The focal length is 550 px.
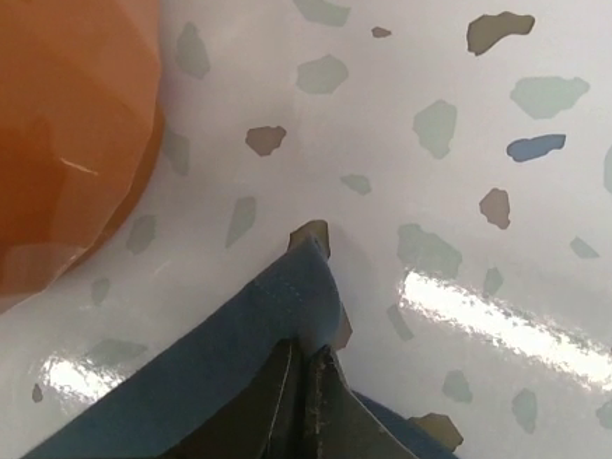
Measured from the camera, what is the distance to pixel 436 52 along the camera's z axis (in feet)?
0.497

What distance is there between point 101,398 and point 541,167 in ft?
0.457

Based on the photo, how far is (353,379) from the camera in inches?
5.88

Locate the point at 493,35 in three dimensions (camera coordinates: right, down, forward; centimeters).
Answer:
(5.2, -5.3, 15.0)

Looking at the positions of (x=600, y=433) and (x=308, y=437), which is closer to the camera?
(x=308, y=437)

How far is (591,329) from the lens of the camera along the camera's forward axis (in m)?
0.144

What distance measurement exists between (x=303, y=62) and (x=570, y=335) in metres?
0.106

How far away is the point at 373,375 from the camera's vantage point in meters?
0.149

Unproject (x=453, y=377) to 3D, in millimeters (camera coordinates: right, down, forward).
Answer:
(41, 41, 147)

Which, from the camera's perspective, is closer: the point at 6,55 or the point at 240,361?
the point at 6,55

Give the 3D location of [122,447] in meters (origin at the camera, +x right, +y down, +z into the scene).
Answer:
(-0.052, 0.062, 0.154)

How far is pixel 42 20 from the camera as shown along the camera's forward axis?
0.084m

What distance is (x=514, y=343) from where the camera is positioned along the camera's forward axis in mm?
146

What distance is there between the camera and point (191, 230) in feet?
0.510

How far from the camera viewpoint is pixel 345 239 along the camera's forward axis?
0.151 metres

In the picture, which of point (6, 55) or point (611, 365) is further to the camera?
point (611, 365)

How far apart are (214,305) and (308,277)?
0.028 metres

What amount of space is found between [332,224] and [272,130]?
0.102 ft

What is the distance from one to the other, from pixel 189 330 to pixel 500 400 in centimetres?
8.9

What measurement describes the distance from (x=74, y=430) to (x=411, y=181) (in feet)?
0.389

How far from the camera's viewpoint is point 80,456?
0.506 feet
